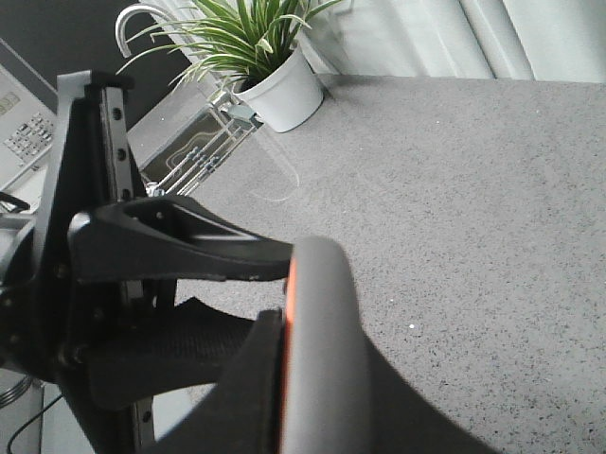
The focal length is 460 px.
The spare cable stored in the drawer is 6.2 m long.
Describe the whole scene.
A black robotic gripper is close to a rounded grey object with an orange edge, above a speckled grey countertop. Behind it are a green and white striped plant in a white pot, a clear container and a metal rack. The view is tilted, and a pale wall runs along the back of the counter.
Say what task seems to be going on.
Gripping or moving a grey object
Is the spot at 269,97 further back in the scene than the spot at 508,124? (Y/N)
Y.
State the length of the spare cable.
The spare cable is 6.2 m long.
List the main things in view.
Black gripper, grey object, potted plant, metal rack, speckled countertop
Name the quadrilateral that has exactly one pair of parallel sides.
A trapezoid (trapezium in British English)
